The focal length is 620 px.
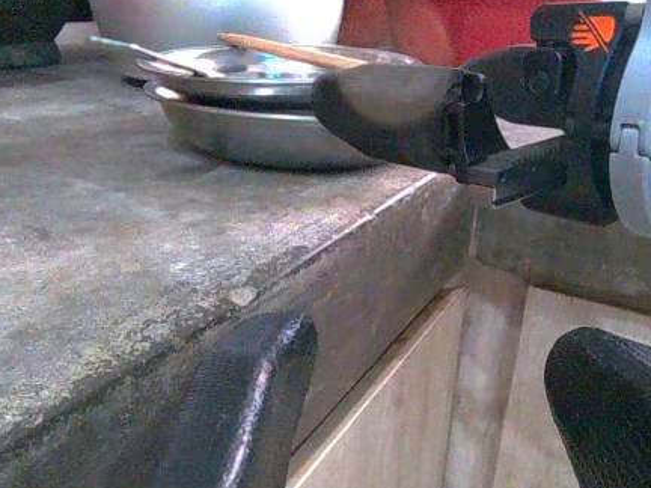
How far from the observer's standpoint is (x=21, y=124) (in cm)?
37.8

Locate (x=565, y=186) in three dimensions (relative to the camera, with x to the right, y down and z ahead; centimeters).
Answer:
(6.7, -1.6, 16.4)

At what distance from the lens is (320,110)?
0.759ft

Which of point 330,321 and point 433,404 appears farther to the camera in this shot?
point 433,404

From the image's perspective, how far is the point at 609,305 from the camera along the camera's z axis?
360 millimetres

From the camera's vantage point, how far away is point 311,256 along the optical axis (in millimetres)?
211

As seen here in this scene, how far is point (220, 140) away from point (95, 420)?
0.564 ft

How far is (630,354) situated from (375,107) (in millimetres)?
136

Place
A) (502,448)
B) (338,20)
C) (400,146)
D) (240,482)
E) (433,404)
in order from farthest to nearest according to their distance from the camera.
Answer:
(338,20) > (502,448) > (433,404) > (400,146) > (240,482)

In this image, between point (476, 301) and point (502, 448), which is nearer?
point (476, 301)

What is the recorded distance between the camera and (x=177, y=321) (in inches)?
6.51

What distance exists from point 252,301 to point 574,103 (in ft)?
0.35

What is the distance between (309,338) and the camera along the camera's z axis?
0.316 feet

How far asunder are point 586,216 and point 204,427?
13.4 centimetres

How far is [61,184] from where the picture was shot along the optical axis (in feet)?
0.89

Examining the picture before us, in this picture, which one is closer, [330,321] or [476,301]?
[330,321]

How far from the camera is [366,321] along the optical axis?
0.875ft

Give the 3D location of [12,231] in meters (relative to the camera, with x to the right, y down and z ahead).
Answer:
(-0.109, -0.004, 0.221)

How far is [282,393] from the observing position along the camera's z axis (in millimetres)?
78

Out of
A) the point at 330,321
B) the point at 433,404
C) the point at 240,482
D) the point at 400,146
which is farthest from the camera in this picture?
the point at 433,404

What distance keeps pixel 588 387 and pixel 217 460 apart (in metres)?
0.06

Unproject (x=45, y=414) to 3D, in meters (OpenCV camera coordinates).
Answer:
(-0.059, 0.036, 0.130)

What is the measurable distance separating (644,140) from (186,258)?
0.463 feet
